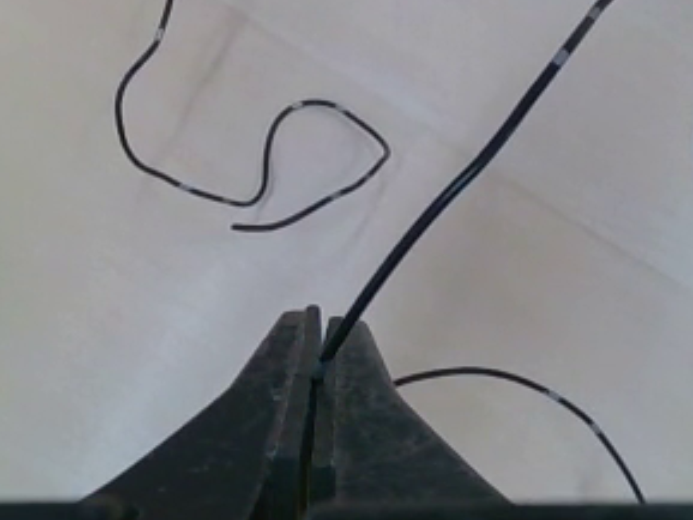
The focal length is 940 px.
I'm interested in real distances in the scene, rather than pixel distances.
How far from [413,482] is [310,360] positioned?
0.039m

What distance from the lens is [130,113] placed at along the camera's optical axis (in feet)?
0.861

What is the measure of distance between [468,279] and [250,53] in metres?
0.087

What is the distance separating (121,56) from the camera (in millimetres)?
263

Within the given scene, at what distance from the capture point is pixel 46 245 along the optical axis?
0.264 m

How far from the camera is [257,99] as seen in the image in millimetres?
260

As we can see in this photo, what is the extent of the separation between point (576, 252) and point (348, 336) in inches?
5.54

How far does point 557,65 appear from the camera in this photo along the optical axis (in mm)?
256

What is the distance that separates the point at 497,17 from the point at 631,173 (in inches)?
2.22

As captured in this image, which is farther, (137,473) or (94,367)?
(94,367)

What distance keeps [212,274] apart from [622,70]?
12.6 centimetres

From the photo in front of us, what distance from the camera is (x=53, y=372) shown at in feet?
0.864

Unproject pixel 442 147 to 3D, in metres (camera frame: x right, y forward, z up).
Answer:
(0.026, 0.257, 0.031)

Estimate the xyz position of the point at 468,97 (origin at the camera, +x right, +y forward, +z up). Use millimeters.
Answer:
(34, 257, 45)

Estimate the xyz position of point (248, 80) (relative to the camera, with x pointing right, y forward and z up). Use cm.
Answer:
(-2.7, 26.1, 5.0)

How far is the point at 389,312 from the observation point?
0.846 ft

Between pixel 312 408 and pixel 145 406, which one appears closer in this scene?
pixel 312 408

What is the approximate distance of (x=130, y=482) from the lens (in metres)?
0.083

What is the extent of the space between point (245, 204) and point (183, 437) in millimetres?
169

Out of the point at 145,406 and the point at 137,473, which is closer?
the point at 137,473

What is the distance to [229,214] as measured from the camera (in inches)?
10.26
